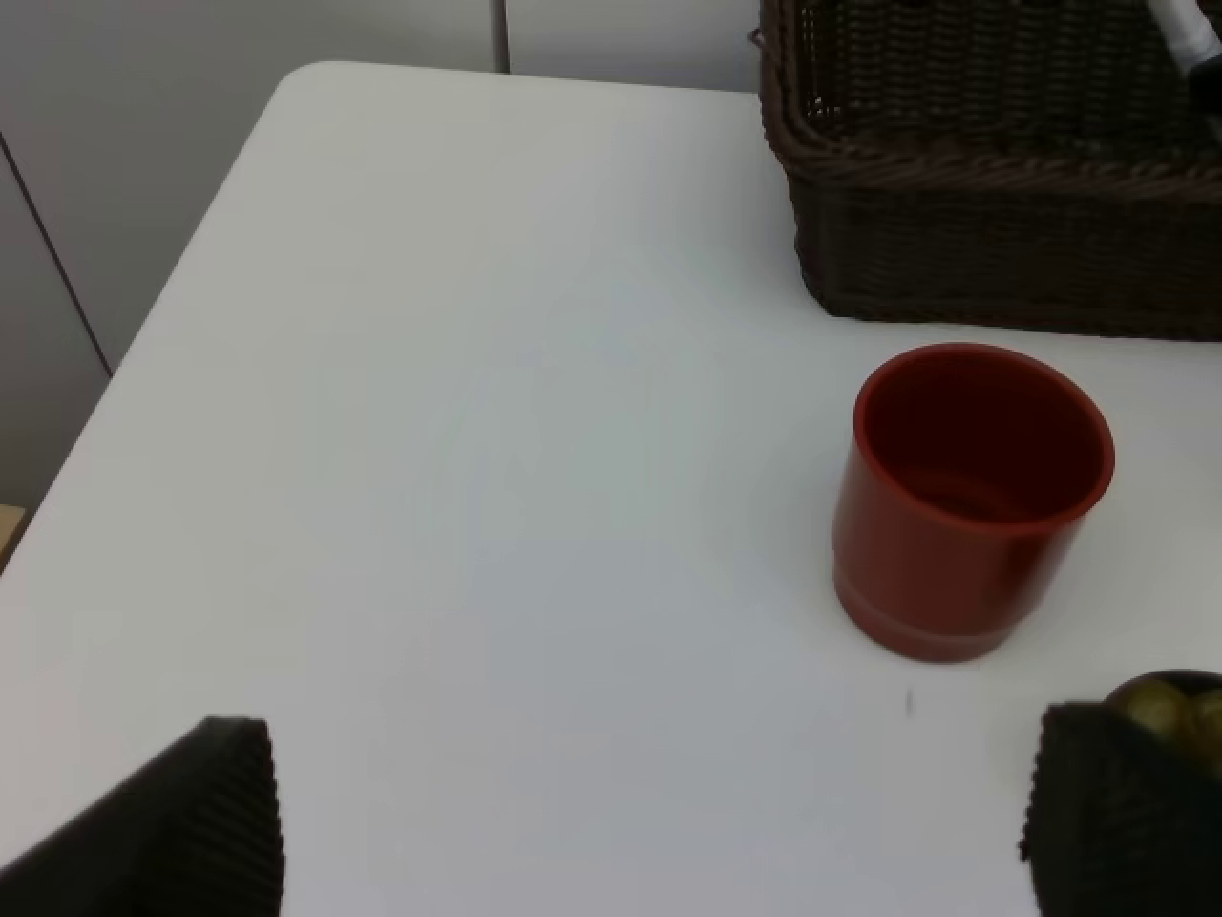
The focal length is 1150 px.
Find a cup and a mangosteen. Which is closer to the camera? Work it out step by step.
Cup: pixel (974, 495), depth ≈ 43.4 cm
Mangosteen: pixel (1177, 709), depth ≈ 34.4 cm
Depths: 34.4 < 43.4
Closer: mangosteen
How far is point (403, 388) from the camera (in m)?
0.48
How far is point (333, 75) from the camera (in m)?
0.63
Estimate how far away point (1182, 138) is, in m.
0.58
